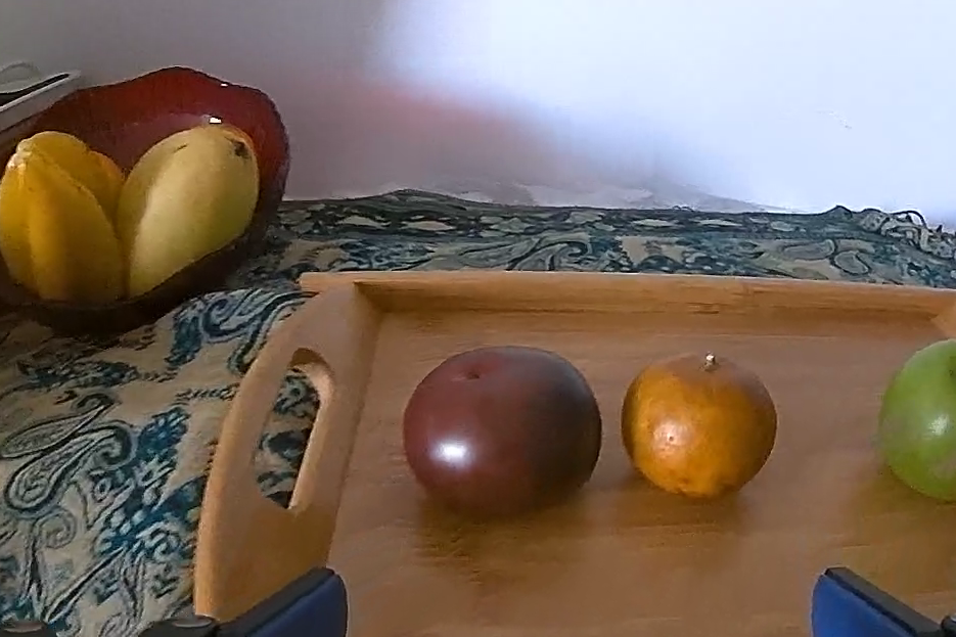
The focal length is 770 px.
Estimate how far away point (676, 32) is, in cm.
58.2
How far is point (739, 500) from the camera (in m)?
0.27
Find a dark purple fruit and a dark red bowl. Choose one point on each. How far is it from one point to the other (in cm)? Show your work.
Dark purple fruit: pixel (499, 428), depth ~ 23.4 cm
Dark red bowl: pixel (200, 104), depth ~ 45.3 cm
Gap across the image ~ 31.8 cm
Depth gap = 45.3 - 23.4 = 21.9 cm
Total distance = sqrt(gap across the image**2 + depth gap**2) = sqrt(31.8**2 + 21.9**2) = 38.6 cm
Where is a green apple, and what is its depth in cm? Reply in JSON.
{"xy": [952, 421], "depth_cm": 24.8}
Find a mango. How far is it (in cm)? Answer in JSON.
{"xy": [187, 207], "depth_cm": 36.2}
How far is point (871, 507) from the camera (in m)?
0.27
